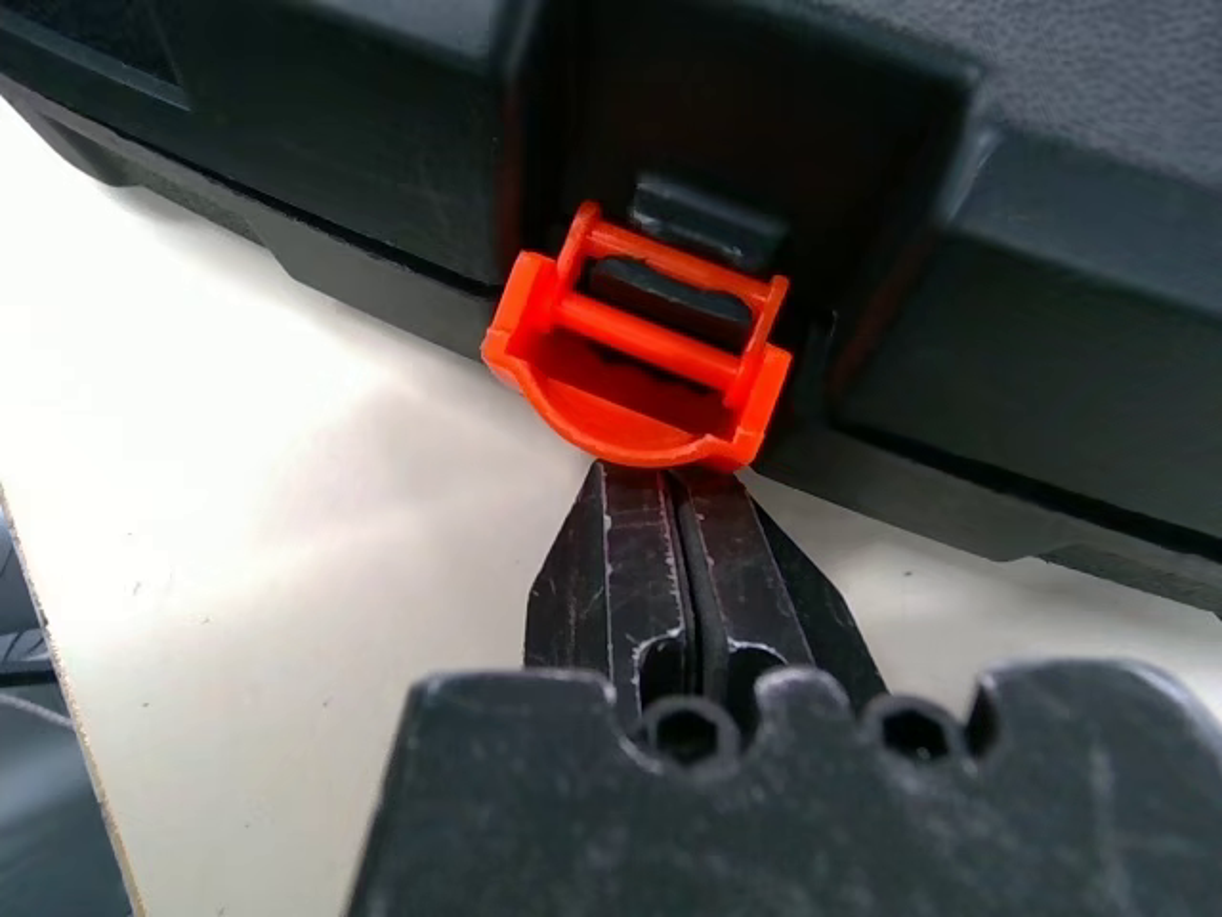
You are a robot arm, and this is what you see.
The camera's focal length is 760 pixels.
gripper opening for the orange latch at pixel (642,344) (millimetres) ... 27
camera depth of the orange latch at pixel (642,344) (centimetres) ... 7.2
